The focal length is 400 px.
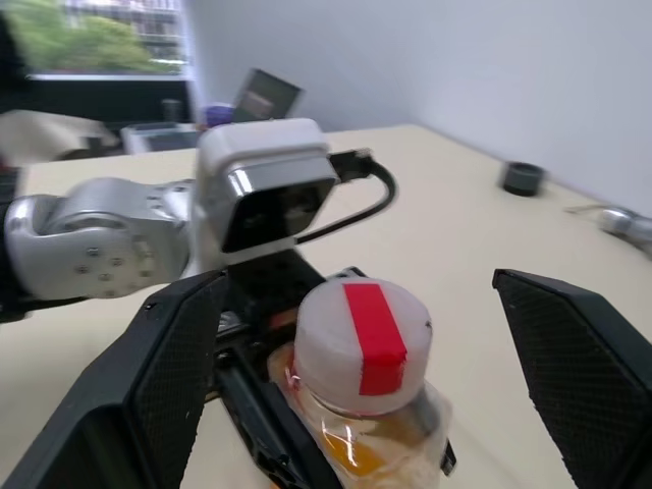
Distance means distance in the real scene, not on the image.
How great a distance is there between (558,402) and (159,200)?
0.207 m

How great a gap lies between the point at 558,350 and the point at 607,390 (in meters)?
0.013

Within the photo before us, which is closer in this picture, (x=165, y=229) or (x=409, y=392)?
(x=409, y=392)

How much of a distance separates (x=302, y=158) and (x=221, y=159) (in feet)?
0.095

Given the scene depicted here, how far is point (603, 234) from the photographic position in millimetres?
536

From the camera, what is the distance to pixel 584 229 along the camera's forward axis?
21.51 inches

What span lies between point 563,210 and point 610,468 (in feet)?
2.040

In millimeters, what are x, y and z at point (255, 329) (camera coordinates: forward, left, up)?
(163, 26, -35)

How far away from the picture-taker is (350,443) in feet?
0.370

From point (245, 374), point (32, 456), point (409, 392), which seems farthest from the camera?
point (245, 374)

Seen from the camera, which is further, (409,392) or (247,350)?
(247,350)

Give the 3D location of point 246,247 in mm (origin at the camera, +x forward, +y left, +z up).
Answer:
(169, 31, -1)

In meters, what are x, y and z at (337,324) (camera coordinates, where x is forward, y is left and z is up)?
(0.108, -0.005, -0.022)

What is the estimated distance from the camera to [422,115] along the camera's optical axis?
90.3cm

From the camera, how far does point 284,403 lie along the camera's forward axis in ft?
0.426

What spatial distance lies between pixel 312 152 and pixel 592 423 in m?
0.115

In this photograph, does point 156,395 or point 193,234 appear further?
point 193,234

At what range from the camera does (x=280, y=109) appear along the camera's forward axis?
1.043 m

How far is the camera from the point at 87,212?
0.657ft

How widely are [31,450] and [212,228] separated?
0.113m

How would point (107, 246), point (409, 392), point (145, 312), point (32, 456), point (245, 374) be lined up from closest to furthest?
point (32, 456)
point (145, 312)
point (409, 392)
point (245, 374)
point (107, 246)

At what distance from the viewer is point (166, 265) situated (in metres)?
0.224

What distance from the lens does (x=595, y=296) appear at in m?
0.077
